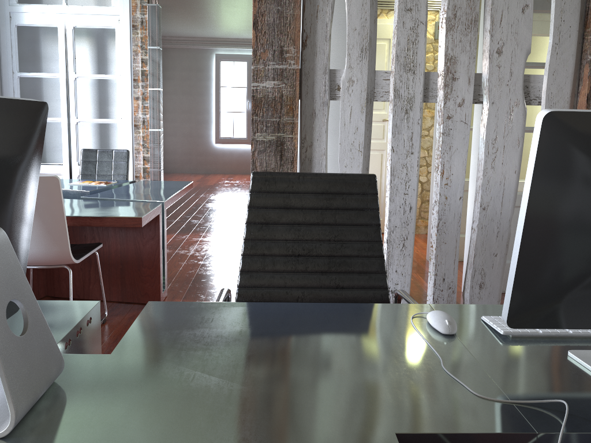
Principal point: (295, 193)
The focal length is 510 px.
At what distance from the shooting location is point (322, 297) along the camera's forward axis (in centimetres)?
163

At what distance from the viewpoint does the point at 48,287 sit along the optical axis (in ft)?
11.2

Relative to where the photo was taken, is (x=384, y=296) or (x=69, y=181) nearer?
(x=384, y=296)

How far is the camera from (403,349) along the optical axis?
1036mm

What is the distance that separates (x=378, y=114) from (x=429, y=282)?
358cm

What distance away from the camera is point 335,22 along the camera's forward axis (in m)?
2.19

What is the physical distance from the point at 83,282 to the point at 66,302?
2272 millimetres

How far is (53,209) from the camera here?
243 cm

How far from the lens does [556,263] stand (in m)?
0.92

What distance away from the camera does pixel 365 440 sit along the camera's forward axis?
735 millimetres

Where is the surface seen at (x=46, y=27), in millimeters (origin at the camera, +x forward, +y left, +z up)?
(5263, 2565, 1706)

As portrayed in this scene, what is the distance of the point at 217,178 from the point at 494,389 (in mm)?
10069

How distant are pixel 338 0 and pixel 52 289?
2.62m

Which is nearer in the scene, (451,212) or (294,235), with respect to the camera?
(294,235)

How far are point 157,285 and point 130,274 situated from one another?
19 cm

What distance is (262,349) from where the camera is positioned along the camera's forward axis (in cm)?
102

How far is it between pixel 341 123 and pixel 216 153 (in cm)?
990

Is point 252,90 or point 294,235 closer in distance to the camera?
point 294,235

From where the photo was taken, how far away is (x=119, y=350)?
1.00 meters

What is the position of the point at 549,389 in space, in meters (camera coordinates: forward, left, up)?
(0.89, -0.44, -0.34)

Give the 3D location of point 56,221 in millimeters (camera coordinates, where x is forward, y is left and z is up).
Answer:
(2450, 1144, -136)

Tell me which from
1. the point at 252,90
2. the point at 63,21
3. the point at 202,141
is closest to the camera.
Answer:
the point at 252,90

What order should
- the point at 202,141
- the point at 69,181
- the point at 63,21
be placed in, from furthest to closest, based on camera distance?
1. the point at 202,141
2. the point at 63,21
3. the point at 69,181
